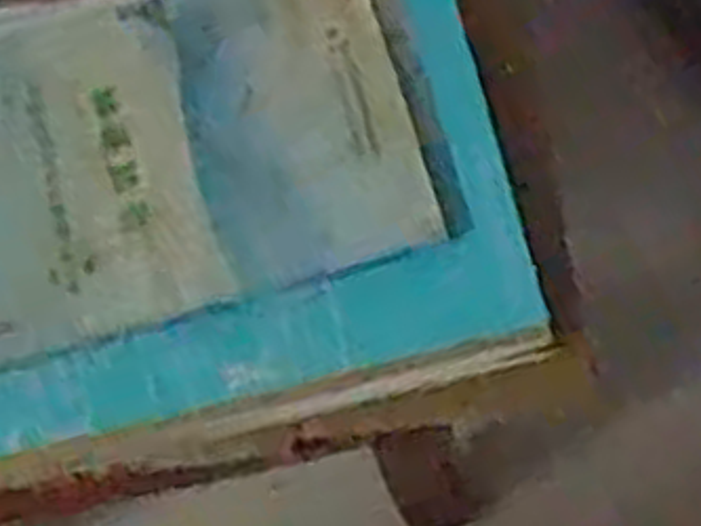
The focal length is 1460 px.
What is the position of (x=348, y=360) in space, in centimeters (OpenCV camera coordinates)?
(-0.1, 3.6, 53.9)

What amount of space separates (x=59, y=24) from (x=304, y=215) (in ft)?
0.42

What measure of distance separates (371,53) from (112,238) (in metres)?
0.12

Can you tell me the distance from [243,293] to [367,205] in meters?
0.06

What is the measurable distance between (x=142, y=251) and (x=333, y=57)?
107mm

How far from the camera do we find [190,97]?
56.4 centimetres

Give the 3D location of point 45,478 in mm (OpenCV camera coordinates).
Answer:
(-114, 81, 542)

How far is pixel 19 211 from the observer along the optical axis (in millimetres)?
559

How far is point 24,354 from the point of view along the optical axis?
54.2 cm

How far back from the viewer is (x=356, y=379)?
1.776 feet

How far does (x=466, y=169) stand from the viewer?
56.5 cm

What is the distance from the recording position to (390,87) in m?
0.57

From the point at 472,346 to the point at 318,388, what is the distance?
0.195 ft

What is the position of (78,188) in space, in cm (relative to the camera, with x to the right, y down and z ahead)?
(-10.5, -2.9, 56.3)

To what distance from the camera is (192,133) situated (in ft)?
1.83

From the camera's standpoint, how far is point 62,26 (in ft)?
1.90

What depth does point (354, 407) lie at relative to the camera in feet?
1.81

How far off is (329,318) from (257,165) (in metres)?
0.07
